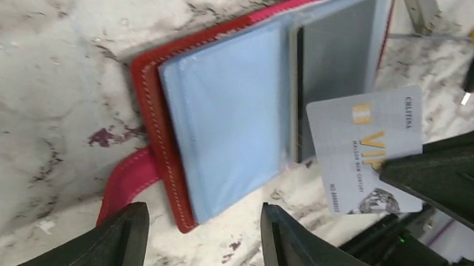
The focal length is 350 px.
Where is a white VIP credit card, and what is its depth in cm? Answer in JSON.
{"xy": [368, 155], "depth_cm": 18.8}
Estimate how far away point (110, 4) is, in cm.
12.0
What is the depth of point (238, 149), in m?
0.178
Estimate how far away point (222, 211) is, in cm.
19.8
